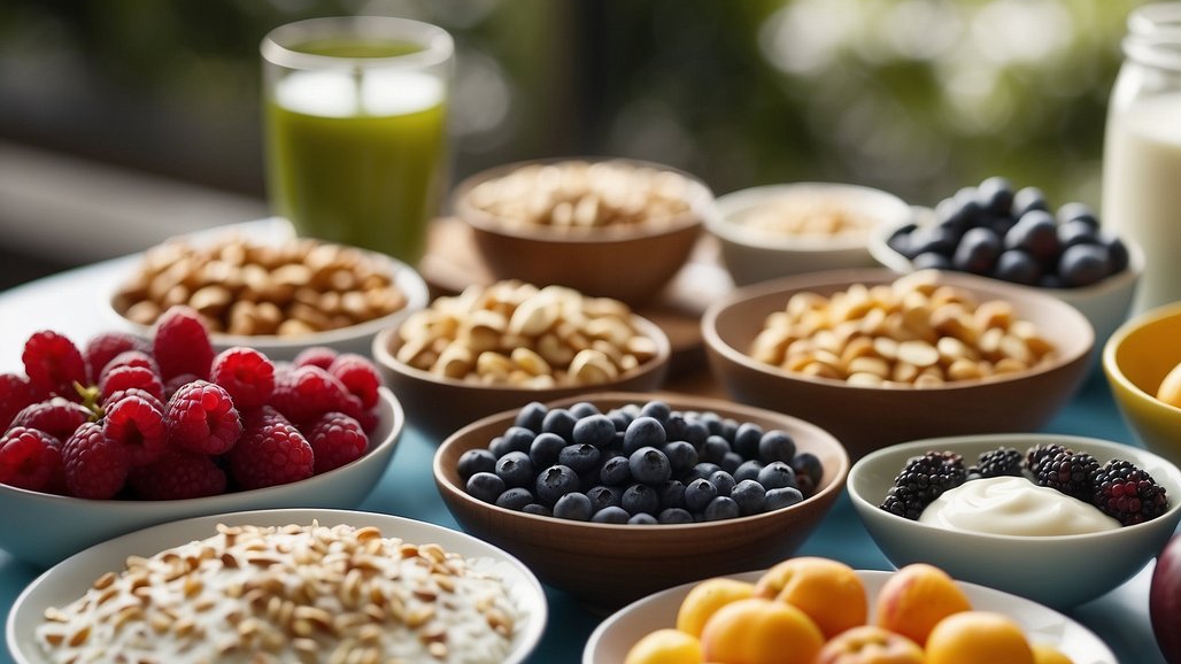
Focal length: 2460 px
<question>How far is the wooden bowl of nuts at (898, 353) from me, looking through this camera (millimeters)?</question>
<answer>1098 mm</answer>
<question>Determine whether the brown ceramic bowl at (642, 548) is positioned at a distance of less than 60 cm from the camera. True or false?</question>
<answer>False</answer>
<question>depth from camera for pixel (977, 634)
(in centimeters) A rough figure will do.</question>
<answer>83 cm</answer>
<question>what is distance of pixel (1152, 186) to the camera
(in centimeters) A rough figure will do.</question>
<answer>127 cm</answer>
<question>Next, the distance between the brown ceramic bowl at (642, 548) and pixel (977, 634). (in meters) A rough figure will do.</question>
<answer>0.16 m</answer>
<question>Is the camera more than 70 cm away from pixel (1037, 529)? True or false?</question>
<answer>True</answer>
